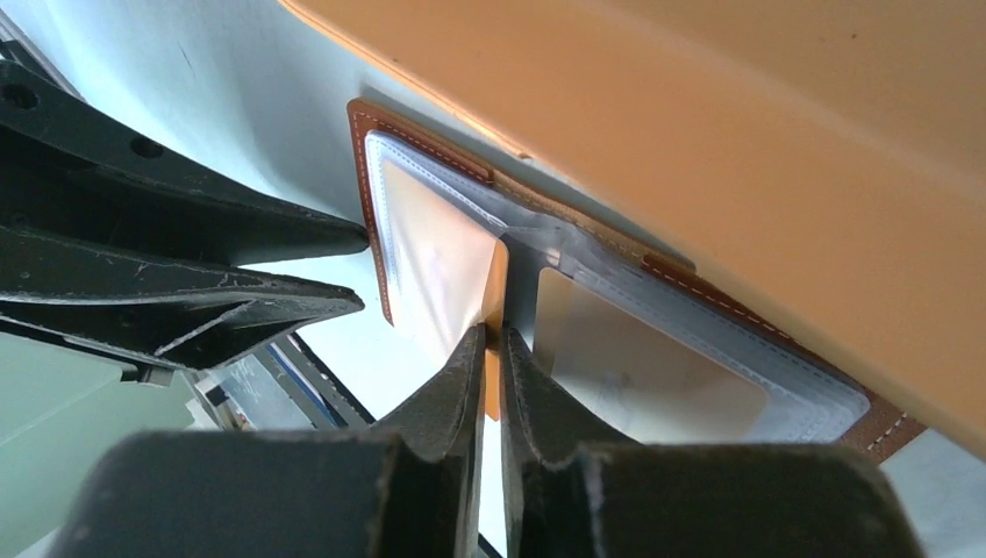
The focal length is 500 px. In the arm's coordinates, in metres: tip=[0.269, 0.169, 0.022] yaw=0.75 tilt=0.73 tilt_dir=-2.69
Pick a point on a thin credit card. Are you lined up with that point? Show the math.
Thin credit card: at (498, 280)
Where the gripper would land if it went straight down: (505, 324)
Gap right in the picture ≈ 0.001 m
Gap up in the picture ≈ 0.021 m
Picture right, in the arm's axes = (cos(yaw), sin(yaw)) = (cos(0.75), sin(0.75)) = (0.732, 0.682)
Picture up, in the arm's axes = (-sin(yaw), cos(yaw)) = (-0.682, 0.732)
Move = gap right × picture right + gap up × picture up = 0.001 × (0.732, 0.682) + 0.021 × (-0.682, 0.732) = (-0.014, 0.016) m
Goal = tip + move = (0.269, 0.169) + (-0.014, 0.016) = (0.255, 0.185) m
Distance to move = √((-0.014)² + 0.016²) = 0.021 m
Lined up (within 0.02 m)? 0.021 ≥ 0.02, so no
